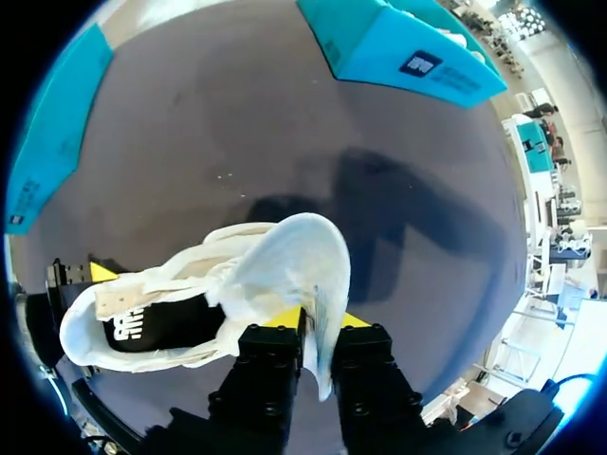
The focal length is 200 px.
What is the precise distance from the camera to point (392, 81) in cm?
22.3

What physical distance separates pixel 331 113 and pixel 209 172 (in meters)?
0.157

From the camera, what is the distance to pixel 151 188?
158 millimetres

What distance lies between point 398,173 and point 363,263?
12.4 centimetres

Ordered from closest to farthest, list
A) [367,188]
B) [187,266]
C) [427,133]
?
1. [187,266]
2. [367,188]
3. [427,133]

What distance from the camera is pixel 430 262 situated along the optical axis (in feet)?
0.823

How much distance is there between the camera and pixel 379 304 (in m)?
0.228

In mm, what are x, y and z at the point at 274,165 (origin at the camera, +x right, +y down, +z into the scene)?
(-44, -70, 195)

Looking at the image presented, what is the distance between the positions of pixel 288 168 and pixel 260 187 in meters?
0.036

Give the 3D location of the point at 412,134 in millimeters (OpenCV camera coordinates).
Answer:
(141, -147, 246)

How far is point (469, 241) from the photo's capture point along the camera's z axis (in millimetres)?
281

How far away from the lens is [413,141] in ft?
0.805

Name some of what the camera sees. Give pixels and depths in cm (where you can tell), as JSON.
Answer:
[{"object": "dark insole", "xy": [156, 323], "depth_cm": 14.1}, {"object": "tongue", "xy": [295, 262]}]

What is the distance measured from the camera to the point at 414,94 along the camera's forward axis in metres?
0.254

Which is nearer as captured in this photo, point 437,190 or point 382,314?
point 382,314

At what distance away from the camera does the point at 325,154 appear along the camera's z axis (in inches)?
8.27

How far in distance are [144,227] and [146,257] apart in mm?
32
